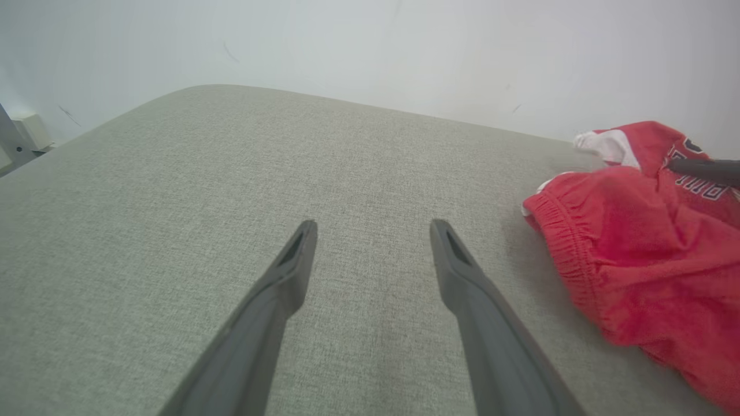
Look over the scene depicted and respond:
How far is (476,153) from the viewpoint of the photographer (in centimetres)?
33.0

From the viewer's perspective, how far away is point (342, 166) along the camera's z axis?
0.27 metres

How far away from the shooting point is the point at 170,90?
58.8 cm

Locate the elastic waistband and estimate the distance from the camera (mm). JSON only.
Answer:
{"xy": [563, 248], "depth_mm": 172}

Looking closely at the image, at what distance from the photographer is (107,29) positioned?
0.52 metres

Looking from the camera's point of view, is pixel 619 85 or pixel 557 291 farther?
pixel 619 85

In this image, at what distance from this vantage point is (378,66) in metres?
0.54

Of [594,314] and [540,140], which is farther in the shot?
[540,140]

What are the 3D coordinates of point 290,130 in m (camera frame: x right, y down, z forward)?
(-0.093, -0.104, 0.322)

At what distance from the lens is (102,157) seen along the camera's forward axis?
25.5 centimetres

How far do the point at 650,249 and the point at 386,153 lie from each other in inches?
8.85

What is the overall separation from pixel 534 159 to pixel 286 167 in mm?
296

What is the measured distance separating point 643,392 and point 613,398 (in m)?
0.02

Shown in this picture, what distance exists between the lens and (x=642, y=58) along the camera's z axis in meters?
0.49

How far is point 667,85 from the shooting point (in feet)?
1.67

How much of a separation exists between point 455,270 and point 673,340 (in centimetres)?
16.2

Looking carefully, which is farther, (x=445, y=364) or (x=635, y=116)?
(x=635, y=116)

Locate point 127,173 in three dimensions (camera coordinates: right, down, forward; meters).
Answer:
(-0.216, -0.042, 0.239)
